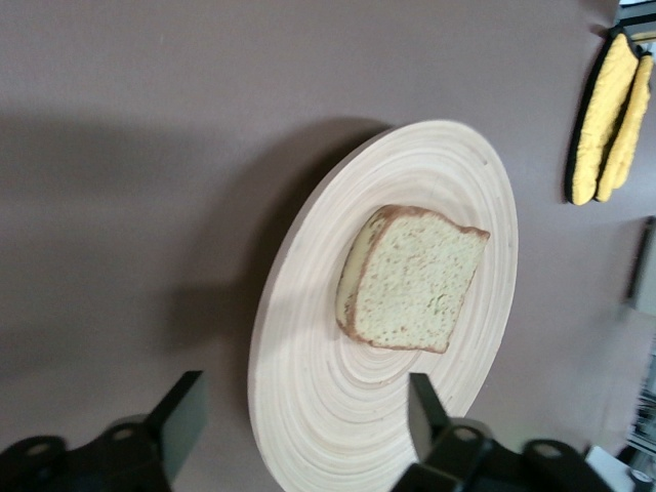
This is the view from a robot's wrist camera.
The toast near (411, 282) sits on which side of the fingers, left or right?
Should be right.
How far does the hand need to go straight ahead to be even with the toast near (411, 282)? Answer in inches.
I'd say 5.4 inches.
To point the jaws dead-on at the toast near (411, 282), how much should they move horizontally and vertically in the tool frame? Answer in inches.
Move 2.8 inches right and 1.0 inches up.
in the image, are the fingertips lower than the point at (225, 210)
Yes.
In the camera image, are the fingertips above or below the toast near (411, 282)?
The fingertips appear below the toast near (411, 282) in the camera image.
